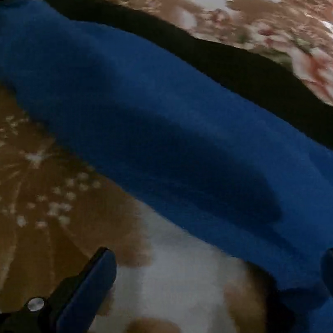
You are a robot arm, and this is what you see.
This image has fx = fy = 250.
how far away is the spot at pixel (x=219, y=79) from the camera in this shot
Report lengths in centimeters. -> Approximately 19.8 cm.
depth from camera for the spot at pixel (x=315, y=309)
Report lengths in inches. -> Approximately 4.4 in.
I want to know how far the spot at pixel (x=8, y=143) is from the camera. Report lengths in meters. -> Approximately 0.159 m.
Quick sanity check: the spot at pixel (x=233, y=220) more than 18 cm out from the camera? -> No.
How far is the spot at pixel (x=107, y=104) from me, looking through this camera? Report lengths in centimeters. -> Approximately 15.9 cm.
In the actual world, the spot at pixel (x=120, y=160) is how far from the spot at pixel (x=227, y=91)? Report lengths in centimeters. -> Approximately 9.5 cm.
